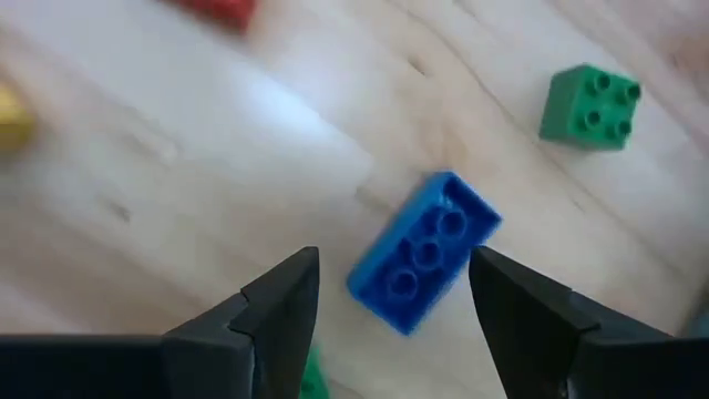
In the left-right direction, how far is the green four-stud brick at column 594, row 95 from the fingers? Right 9 cm
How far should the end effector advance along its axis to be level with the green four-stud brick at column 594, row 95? Approximately 6 cm
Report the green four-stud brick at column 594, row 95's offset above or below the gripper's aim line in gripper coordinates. Up 4 cm
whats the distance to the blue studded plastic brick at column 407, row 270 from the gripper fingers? Approximately 5 cm
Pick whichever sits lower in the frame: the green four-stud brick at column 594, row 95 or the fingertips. The fingertips
